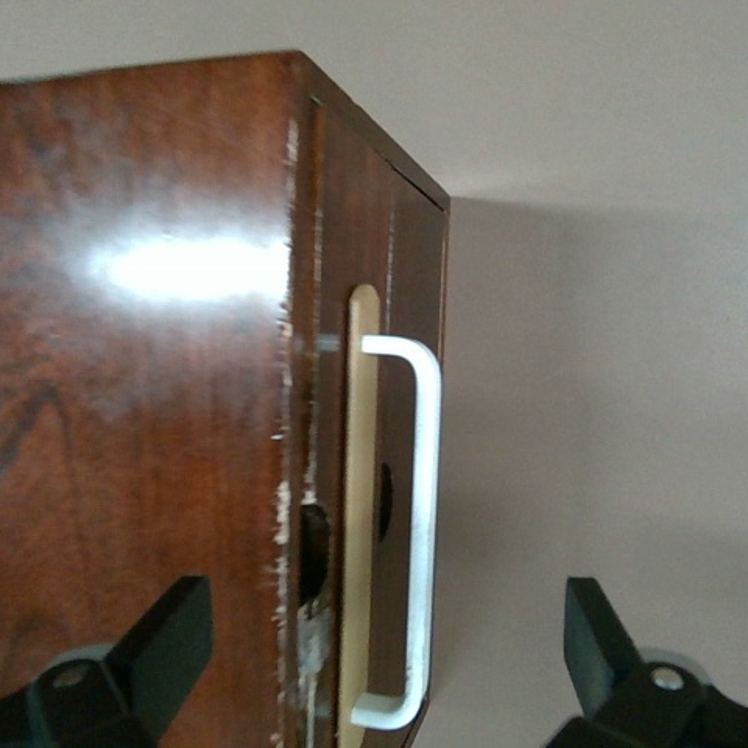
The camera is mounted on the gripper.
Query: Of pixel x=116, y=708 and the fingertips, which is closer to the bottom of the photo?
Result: pixel x=116, y=708
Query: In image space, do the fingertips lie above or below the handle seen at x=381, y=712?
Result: above
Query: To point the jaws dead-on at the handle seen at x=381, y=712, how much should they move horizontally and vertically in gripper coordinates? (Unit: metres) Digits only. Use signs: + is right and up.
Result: [-0.008, -0.082]
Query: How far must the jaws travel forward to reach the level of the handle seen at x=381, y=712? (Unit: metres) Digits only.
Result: 0.076
